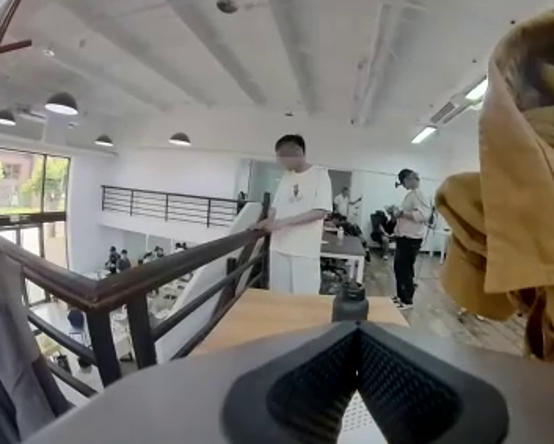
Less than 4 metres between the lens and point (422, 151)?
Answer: No.
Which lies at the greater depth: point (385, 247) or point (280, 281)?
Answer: point (385, 247)
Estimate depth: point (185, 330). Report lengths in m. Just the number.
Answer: 3.19
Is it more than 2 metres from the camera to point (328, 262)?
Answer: Yes.
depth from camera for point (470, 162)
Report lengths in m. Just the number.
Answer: 4.34
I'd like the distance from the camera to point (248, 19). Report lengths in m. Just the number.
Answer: 2.85
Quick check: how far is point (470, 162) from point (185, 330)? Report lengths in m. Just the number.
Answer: 6.66
